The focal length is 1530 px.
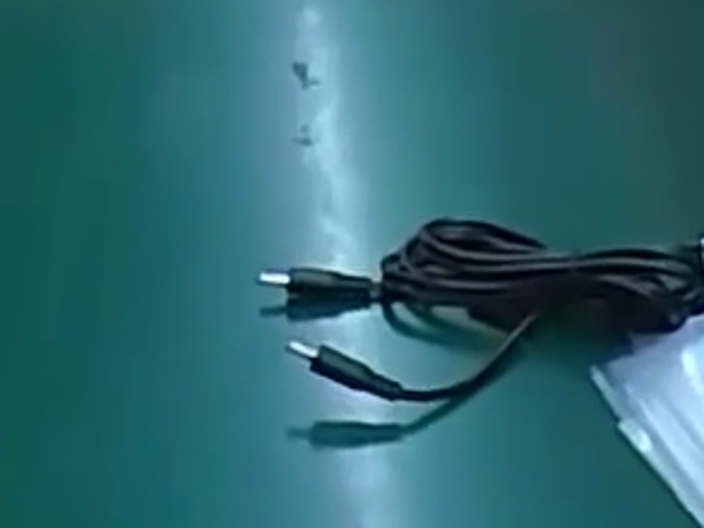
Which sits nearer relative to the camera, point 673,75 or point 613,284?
point 613,284

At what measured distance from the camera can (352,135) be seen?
1.031 meters

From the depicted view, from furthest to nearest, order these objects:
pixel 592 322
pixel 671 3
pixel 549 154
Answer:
pixel 549 154 → pixel 671 3 → pixel 592 322

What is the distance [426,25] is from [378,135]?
9.9cm

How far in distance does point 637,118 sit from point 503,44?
0.106 metres

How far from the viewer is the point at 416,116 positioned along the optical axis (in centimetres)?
101.3

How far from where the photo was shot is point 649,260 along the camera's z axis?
456mm

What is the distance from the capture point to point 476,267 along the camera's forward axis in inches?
18.70

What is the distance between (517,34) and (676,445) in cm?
56.2

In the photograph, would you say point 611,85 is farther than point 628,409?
Yes

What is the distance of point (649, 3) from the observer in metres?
0.934

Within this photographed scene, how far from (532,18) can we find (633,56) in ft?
0.243

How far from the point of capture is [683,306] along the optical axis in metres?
0.462

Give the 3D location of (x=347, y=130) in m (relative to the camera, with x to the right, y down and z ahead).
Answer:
(-0.003, -0.089, 1.024)

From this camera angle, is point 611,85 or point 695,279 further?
point 611,85

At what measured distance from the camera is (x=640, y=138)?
1011 mm

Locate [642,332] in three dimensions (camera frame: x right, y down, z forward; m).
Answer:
(0.090, 0.021, 0.469)

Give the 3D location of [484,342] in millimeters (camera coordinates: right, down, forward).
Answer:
(42, 25, 483)

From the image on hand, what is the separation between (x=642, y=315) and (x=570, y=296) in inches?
0.89

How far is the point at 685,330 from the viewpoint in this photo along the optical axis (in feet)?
1.521

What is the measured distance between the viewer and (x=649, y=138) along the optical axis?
39.71 inches

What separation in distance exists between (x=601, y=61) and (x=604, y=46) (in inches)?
0.45

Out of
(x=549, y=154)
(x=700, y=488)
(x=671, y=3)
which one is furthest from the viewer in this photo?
(x=549, y=154)
